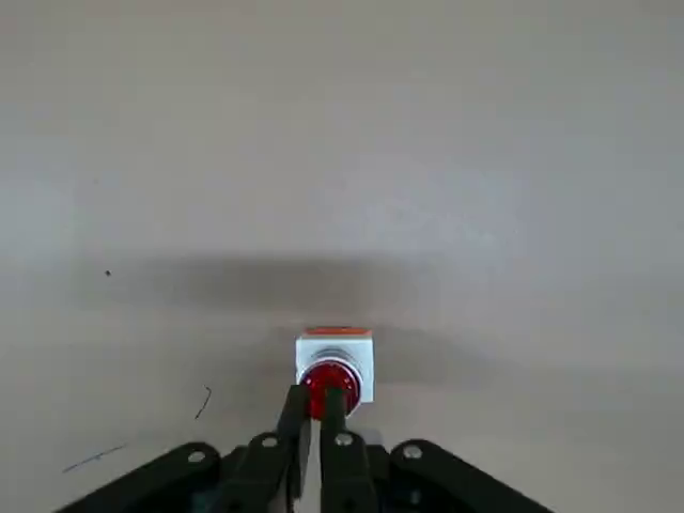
From the viewpoint, pixel 158,153 is farther than the red switch near 335,369 by approximately 0.073 m.
Pixel 221,104 sits 0.248 m from the camera.
The range from the camera to pixel 128,58 is 0.251 m.
The 3D distance between the red switch near 335,369 and pixel 592,392 comes to 0.164 m.
The vector from pixel 560,354 to pixel 158,153 has a length of 0.267 m.
Pixel 592,392 has a depth from the camera of 0.239 m.
Pixel 560,354 sits 0.240 m from the camera.
The estimated depth of pixel 111,463 from the camera is 0.252 m.
